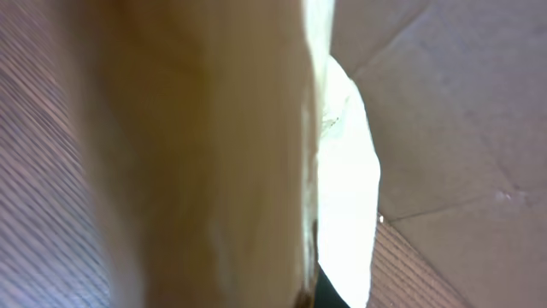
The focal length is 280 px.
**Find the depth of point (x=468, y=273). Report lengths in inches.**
10.6 inches

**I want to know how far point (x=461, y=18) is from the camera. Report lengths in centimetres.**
15.9 centimetres

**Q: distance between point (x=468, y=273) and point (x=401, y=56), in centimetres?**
22.7 centimetres

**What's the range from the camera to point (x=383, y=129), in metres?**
0.236 metres

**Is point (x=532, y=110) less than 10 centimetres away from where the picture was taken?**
no

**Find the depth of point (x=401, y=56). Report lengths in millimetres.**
192 millimetres

